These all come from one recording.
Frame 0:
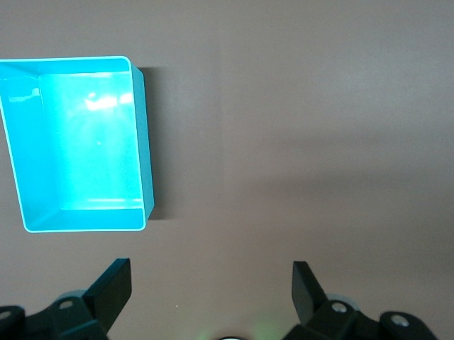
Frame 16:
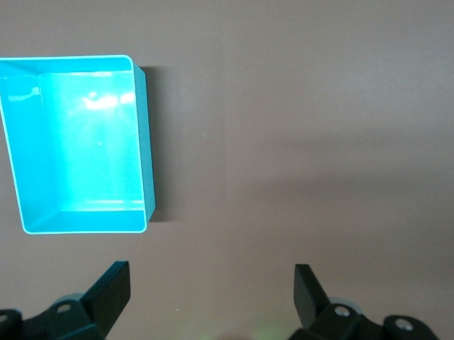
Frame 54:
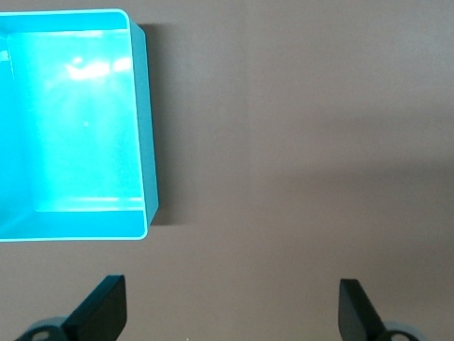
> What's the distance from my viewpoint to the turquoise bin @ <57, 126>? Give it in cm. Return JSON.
{"answer_cm": 62.0}
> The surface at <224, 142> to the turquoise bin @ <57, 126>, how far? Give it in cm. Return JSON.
{"answer_cm": 27.7}
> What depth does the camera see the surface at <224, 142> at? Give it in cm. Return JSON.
{"answer_cm": 60.5}
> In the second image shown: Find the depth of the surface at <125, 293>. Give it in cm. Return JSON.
{"answer_cm": 14.8}
